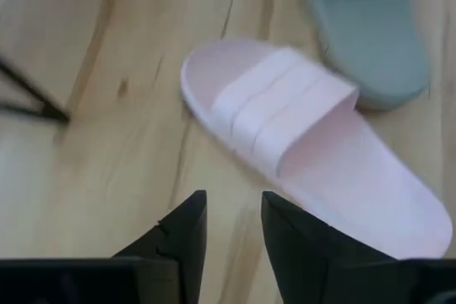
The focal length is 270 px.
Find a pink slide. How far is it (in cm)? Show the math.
Location: (268, 100)
Edge pixels: (205, 47), (448, 243)
Size in the image = sqrt((448 - 205)^2 + (243 - 47)^2) = 312 px
True size ≈ 25.4 cm
Depth = focal length * true size / size in the image = 270 * 25.4 / 312 = 22.0 cm
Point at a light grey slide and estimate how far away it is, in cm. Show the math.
Location: (370, 39)
Edge pixels: (328, 60), (417, 35)
Size in the image = sqrt((417 - 328)^2 + (60 - 35)^2) = 92 px
True size ≈ 8.8 cm
Depth = focal length * true size / size in the image = 270 * 8.8 / 92 = 25.8 cm
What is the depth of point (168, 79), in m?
0.267
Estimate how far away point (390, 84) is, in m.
0.242
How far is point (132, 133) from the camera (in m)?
0.253
